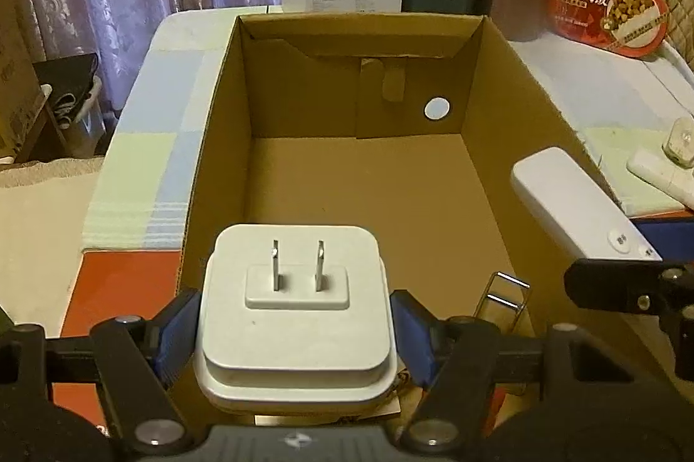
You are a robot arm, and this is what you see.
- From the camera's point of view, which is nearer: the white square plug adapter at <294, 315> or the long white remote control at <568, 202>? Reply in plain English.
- Between the white square plug adapter at <294, 315> and the long white remote control at <568, 202>, the lens is nearest to the white square plug adapter.
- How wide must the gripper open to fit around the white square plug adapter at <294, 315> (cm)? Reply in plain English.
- The real width of the white square plug adapter at <294, 315> is roughly 5.2 cm.
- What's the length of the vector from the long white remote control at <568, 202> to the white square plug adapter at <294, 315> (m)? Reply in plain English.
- Measured point to point, the long white remote control at <568, 202> and the white square plug adapter at <294, 315> are 0.118 m apart.
